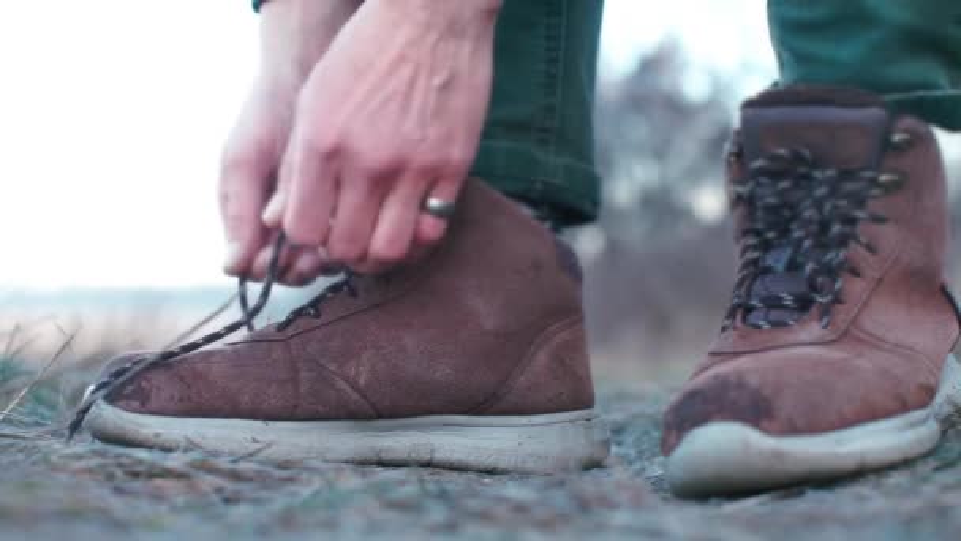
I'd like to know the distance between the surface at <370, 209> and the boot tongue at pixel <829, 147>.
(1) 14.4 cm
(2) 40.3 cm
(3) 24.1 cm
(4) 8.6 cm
3
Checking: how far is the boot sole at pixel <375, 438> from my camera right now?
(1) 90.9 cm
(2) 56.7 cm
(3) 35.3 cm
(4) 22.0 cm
1
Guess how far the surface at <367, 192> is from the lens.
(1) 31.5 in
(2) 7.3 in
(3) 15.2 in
1
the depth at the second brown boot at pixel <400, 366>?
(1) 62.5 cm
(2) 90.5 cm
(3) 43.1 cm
2
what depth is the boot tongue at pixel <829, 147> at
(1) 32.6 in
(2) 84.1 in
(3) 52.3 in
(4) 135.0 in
1
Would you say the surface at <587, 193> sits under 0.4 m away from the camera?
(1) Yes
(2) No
2
